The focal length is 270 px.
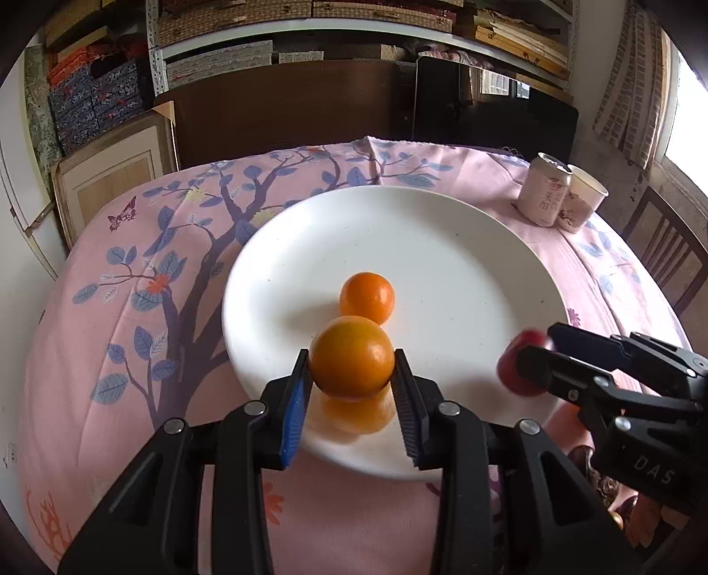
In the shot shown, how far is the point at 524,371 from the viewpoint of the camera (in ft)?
0.375

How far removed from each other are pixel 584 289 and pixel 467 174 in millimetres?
245

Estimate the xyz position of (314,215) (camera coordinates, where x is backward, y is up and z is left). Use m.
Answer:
(-0.239, 0.068, 0.033)

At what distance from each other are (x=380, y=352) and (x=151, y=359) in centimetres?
17.6

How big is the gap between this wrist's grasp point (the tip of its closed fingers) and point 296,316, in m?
0.075

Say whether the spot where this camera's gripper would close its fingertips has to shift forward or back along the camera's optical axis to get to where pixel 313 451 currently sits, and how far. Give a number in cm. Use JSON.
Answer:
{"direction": "back", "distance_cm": 2.4}

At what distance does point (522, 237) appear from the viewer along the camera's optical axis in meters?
0.277

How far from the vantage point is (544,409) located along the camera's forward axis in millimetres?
118

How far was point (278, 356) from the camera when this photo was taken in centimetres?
16.2

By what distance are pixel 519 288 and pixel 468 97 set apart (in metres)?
2.576

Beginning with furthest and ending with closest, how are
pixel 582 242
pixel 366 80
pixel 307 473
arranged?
pixel 366 80 → pixel 582 242 → pixel 307 473

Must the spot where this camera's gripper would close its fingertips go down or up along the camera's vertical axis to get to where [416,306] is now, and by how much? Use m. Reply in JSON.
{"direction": "up", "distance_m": 0.022}

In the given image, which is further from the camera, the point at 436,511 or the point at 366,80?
the point at 366,80

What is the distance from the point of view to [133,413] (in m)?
0.132

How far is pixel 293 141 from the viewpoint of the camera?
854mm

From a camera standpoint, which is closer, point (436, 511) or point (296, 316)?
point (436, 511)

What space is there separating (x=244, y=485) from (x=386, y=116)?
1.076 metres

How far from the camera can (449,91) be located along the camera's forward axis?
1.848 m

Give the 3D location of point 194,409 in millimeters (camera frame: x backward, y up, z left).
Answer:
(-145, -77, 102)

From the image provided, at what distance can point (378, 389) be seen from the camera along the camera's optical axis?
10.2 centimetres

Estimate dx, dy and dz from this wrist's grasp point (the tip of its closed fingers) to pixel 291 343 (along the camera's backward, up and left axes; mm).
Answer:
(-45, 0, 39)

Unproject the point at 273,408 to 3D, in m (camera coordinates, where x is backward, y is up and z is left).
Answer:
(-0.080, -0.038, 0.025)

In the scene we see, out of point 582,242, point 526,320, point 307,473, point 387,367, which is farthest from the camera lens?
point 582,242

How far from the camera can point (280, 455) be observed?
0.209ft

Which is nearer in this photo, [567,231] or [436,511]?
[436,511]

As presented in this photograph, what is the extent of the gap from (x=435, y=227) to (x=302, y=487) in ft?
0.812

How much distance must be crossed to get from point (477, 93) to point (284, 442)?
283.7cm
